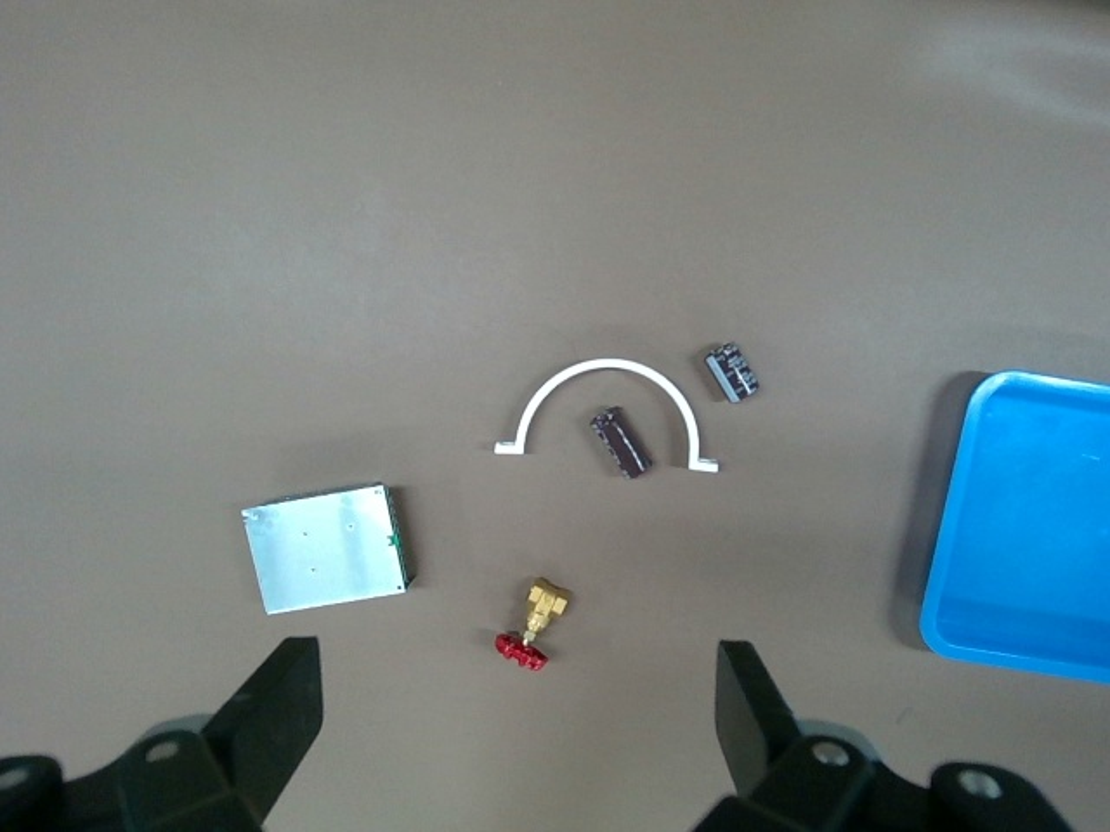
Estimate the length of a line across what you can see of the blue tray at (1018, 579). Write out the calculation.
Real size ≈ 26.1 cm
Edges: (1012, 666), (1057, 378)
Apparent size = √((1057 - 1012)² + (666 - 378)²) = 291 px
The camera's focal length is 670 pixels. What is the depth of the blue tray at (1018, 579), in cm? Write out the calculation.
Distance = focal length · real size / apparent size = 670 · 26.1 / 291 = 60.1 cm
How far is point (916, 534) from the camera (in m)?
0.623
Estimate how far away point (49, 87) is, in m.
0.589
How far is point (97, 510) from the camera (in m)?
0.630
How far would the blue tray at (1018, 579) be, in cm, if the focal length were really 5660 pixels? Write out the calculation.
Distance = focal length · real size / apparent size = 5660 · 26.1 / 291 = 507.6 cm
